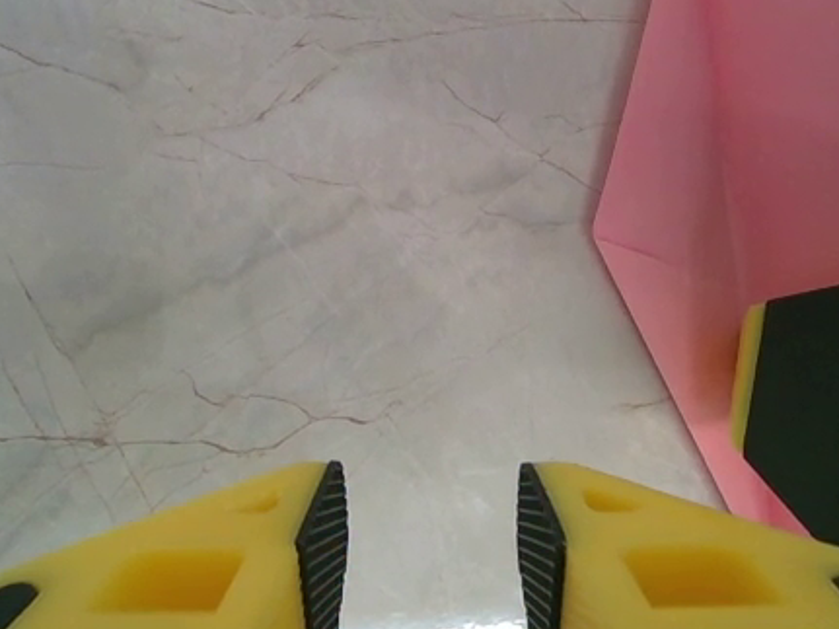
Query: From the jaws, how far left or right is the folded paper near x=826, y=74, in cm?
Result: Something like 10.4cm right.
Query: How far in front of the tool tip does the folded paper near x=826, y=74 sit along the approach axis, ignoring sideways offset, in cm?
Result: The folded paper near x=826, y=74: 12.5cm.
